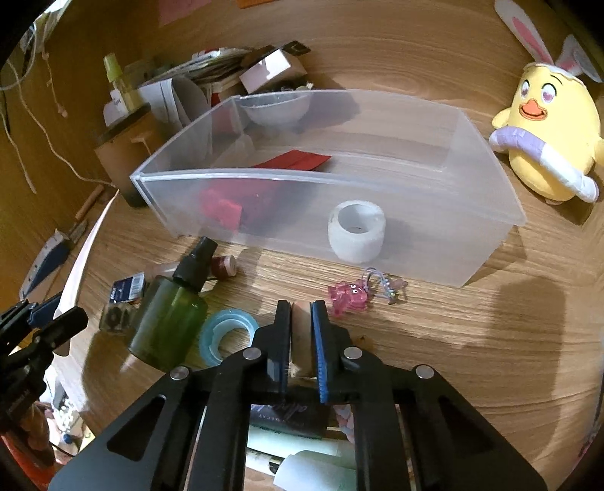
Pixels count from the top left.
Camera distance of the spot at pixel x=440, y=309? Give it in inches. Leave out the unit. 5.0
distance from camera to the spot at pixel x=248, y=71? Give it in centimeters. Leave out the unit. 24.1
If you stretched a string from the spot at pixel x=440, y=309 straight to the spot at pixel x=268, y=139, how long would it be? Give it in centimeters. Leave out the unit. 25.5
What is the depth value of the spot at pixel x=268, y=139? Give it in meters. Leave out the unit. 0.263
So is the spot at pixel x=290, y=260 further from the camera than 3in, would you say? Yes
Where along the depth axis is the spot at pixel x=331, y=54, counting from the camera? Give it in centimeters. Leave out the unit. 24.8
